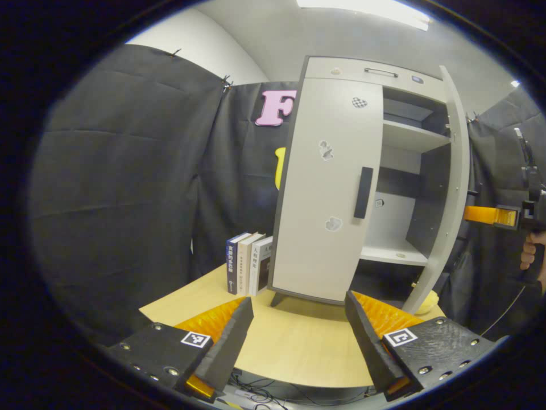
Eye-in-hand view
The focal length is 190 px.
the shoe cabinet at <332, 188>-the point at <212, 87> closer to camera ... the shoe cabinet at <332, 188>
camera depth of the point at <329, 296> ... 57 centimetres
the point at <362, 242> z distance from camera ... 51 centimetres
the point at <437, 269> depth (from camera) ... 36 centimetres
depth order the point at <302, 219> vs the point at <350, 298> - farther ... the point at <302, 219>
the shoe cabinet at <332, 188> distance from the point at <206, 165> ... 100 centimetres
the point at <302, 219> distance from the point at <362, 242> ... 21 centimetres
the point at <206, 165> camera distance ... 122 centimetres
